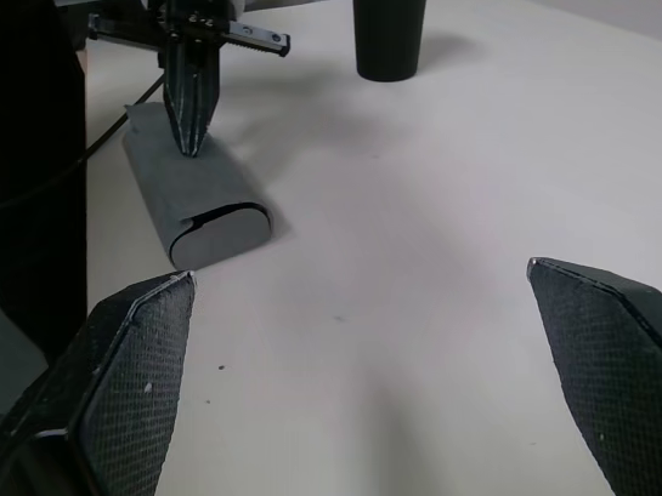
How much distance separates the camera from point (156, 292)? Answer in meters. Format: JSON
Answer:
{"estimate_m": 0.079}
From where the camera is, is point (578, 351) the more distant one compared to point (252, 227)? Format: JSON
Answer:
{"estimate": false}
How much distance separates the camera from point (163, 402)? Answer in meters. Format: JSON
Answer:
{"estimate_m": 0.077}
I'm trying to figure out if point (103, 370) or point (252, 195) is closer to the camera. Which? Format: JSON
Answer:
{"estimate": "point (103, 370)"}
